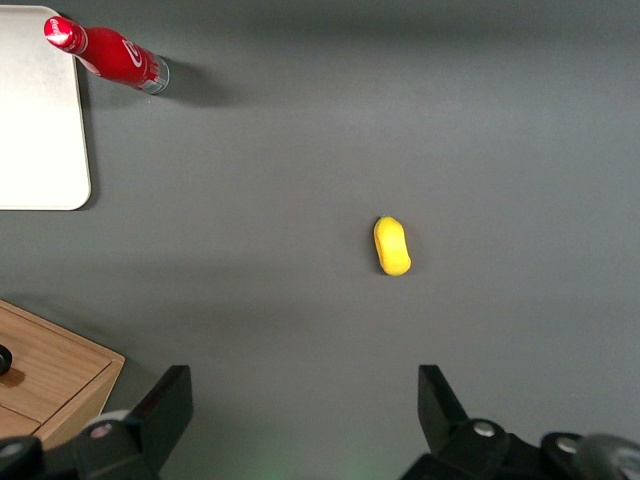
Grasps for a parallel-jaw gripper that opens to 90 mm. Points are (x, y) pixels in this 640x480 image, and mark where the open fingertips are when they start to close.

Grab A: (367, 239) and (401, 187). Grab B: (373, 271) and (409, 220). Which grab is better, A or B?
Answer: B

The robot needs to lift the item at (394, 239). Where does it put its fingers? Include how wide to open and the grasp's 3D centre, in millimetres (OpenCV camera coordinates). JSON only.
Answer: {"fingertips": [[369, 249], [410, 240]], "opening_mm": 60, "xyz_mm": [94, 7, 558]}

